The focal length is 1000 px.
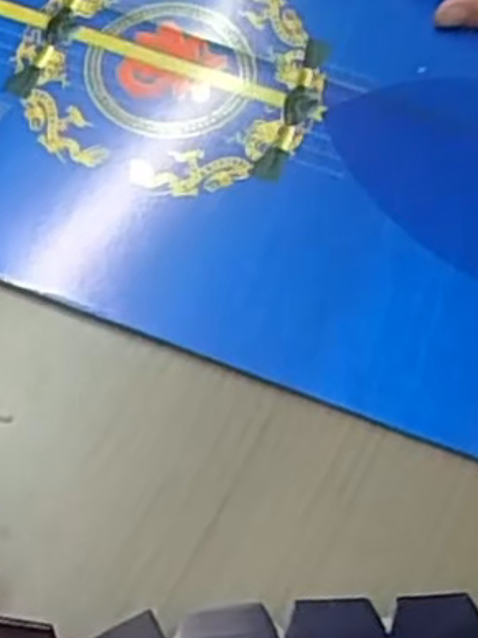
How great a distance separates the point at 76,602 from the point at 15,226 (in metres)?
0.161

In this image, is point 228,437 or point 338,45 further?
point 338,45

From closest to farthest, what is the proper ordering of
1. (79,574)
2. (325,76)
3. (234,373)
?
(79,574), (234,373), (325,76)

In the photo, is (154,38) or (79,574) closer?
(79,574)

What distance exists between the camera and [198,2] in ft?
1.664

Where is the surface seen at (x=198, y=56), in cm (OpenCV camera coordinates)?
(-2.0, -13.0, 48.8)

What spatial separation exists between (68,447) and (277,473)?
3.21 inches

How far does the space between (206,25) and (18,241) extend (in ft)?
0.518

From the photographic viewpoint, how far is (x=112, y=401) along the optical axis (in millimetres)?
400

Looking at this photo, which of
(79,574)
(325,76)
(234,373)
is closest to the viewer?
(79,574)

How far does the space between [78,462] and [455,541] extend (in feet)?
0.479

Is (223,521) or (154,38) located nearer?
(223,521)

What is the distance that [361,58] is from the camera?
0.494 meters

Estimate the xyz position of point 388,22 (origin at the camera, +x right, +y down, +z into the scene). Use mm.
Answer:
(77, -154, 511)

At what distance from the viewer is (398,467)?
40.0 cm

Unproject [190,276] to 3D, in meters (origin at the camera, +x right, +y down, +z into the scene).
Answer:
(-0.021, -0.019, 0.425)

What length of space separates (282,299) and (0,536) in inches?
5.84

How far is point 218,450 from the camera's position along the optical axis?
395 mm

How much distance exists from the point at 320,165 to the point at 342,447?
134 millimetres

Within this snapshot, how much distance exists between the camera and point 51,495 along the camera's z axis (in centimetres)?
38.0

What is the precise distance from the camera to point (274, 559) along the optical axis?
38.1cm

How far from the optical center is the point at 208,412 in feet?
1.315

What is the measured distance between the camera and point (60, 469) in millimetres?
386
